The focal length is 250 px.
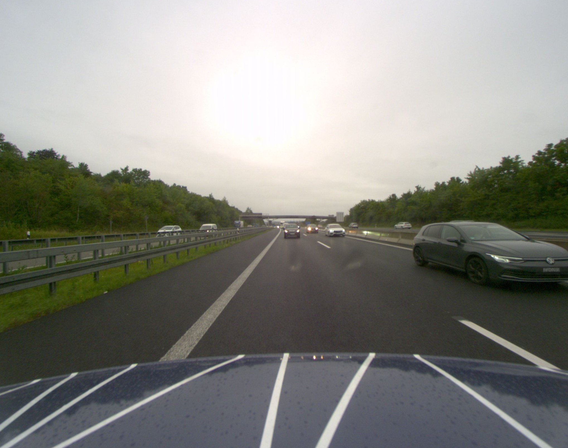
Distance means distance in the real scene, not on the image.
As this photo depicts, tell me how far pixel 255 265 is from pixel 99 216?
53.0 metres

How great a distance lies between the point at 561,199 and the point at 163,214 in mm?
72887

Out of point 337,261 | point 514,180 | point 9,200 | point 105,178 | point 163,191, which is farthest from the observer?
point 105,178

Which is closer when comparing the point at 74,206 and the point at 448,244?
the point at 448,244

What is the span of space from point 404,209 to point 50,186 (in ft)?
251

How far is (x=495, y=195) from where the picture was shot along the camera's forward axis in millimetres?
42969

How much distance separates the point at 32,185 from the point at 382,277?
5132 centimetres

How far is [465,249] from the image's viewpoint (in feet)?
21.0

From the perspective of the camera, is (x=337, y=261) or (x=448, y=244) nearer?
(x=448, y=244)

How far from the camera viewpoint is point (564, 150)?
110 feet

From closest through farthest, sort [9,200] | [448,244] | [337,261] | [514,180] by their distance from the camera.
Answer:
1. [448,244]
2. [337,261]
3. [9,200]
4. [514,180]

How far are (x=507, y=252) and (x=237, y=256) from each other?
1104 cm

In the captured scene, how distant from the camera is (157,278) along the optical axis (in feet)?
27.9

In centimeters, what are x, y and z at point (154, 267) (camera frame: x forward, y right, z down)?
(1116, -564, 192)

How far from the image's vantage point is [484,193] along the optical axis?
45.2 meters

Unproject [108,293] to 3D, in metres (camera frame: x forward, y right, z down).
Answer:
(6.68, -4.60, 1.83)

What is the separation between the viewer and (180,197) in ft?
261

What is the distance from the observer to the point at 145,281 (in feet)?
26.8

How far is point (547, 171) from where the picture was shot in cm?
3525

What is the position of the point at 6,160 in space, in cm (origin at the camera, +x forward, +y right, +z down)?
(4281, -4594, -1046)

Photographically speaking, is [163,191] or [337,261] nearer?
[337,261]

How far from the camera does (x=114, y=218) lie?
51.2 metres

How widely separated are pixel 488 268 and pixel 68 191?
5758 cm
